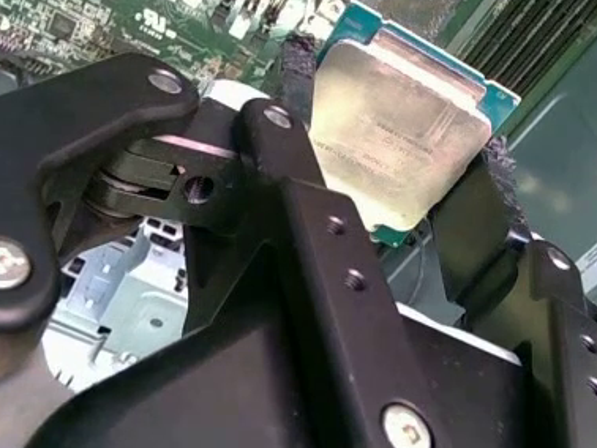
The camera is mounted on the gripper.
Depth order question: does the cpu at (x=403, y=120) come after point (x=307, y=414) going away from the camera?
Yes.
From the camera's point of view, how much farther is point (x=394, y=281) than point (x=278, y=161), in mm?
277 millimeters.
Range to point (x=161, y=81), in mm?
103 millimeters.
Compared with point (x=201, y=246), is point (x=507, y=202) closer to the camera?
No.
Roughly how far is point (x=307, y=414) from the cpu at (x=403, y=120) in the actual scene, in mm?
87 millimeters.
